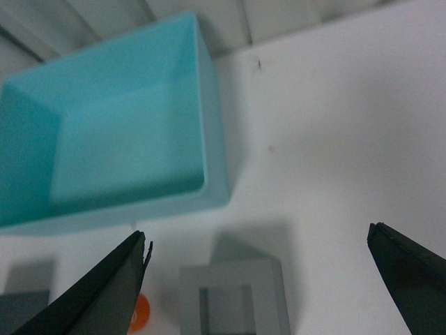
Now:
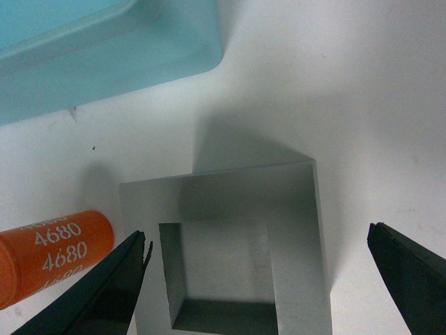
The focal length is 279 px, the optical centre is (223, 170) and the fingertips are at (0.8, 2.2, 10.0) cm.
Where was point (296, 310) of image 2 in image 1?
[267, 331]
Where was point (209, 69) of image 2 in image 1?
[221, 206]
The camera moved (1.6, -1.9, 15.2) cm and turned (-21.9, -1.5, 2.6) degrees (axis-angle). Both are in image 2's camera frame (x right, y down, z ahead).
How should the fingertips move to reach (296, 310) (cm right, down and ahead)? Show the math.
In image 1: (267, 331)
Lens distortion: small
Corrected for the turn = (267, 331) rotated by (21.9, 1.5, -2.6) degrees = (273, 208)
Shift in y = 208 - 310 = -102 px
Pixels from centre = 208 - 170 = 38 px
Depth = (focal length * move down - pixels from centre * move ahead) / shift = (279 * (-1.9) - 38 * 15.2) / (-102) = (-530.1 - 577.6) / (-102) = -1107.7 / (-102) = 10.9 cm
Right of the camera = (x - centre x) * depth / focal length = (296 - 223) * 10.9 / 279 = 2.9 cm
Down from the camera = (y - centre y) * depth / focal length = (310 - 170) * 10.9 / 279 = 5.5 cm
Offset = (right, down, depth) - fingertips = (2.9, 5.5, 10.9) - (0.8, 2.2, 10.0) = (2.1, 3.3, 0.9) cm
Is that point where the fingertips would close? no
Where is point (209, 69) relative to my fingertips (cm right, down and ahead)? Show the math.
In image 1: (221, 206)
Lens distortion: small
Corrected for the turn = (221, 206) rotated by (21.9, 1.5, -2.6) degrees = (228, 98)
Shift in y = 98 - 69 = 29 px
Pixels from centre = 98 - 170 = -72 px
Depth = (focal length * move down - pixels from centre * move ahead) / shift = (279 * (-1.9) - (-72) * 15.2) / 29 = (-530.1 - (-1094.4)) / 29 = 564.3 / 29 = 19.5 cm
Right of the camera = (x - centre x) * depth / focal length = (209 - 223) * 19.5 / 279 = -1.0 cm
Down from the camera = (y - centre y) * depth / focal length = (69 - 170) * 19.5 / 279 = -7.1 cm
Offset = (right, down, depth) - fingertips = (-1.0, -7.1, 19.5) - (0.8, 2.2, 10.0) = (-1.8, -9.3, 9.5) cm
Is that point where the fingertips would close? no
